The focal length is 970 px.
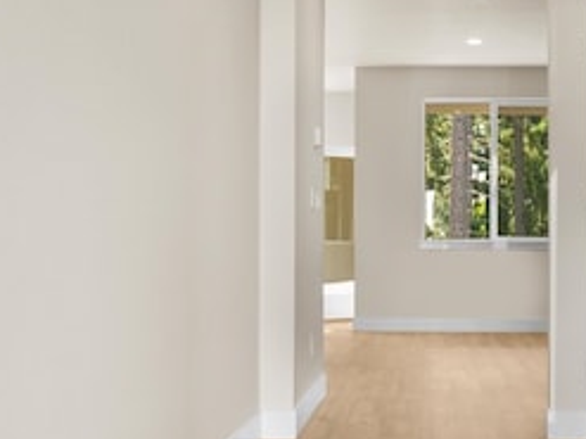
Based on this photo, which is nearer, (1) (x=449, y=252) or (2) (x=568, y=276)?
(2) (x=568, y=276)

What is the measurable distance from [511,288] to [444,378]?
3119 millimetres

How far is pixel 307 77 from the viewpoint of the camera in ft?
15.7

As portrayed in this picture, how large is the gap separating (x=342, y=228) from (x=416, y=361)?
4489 millimetres

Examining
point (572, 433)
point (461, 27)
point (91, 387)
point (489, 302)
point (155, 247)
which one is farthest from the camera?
point (489, 302)

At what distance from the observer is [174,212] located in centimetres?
300

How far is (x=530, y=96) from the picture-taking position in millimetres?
9292

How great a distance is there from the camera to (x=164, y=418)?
285 centimetres

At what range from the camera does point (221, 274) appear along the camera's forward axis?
144 inches

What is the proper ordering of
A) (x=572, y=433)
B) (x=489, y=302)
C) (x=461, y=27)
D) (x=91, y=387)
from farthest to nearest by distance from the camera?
(x=489, y=302) > (x=461, y=27) > (x=572, y=433) > (x=91, y=387)

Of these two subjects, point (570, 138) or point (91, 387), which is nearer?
point (91, 387)

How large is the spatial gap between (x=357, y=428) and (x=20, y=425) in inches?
114

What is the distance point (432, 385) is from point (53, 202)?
4224mm

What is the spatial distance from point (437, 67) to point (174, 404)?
701 centimetres

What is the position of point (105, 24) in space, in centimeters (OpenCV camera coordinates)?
(-43, -46, 239)

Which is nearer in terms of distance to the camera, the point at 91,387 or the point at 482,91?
the point at 91,387

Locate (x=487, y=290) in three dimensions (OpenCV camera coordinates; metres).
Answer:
(1.87, 0.68, 9.15)

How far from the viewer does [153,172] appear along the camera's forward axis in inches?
109

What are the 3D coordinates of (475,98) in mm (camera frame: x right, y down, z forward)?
(1786, -1181, 9379)

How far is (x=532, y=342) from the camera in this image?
27.1ft

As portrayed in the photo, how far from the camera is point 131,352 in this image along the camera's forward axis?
8.34 ft

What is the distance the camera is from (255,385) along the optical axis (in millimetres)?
4267

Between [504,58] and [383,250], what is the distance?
215 centimetres
